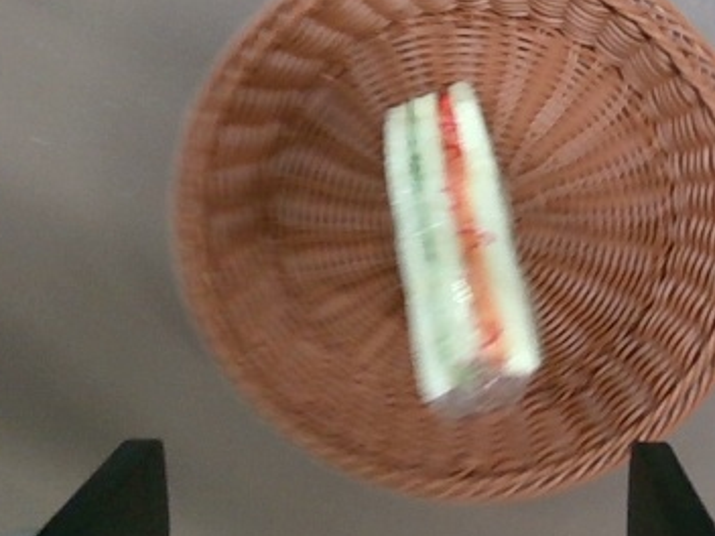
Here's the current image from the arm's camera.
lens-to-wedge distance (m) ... 0.347
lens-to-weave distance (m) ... 0.425
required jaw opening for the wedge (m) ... 0.053
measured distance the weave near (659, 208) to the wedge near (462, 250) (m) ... 0.133
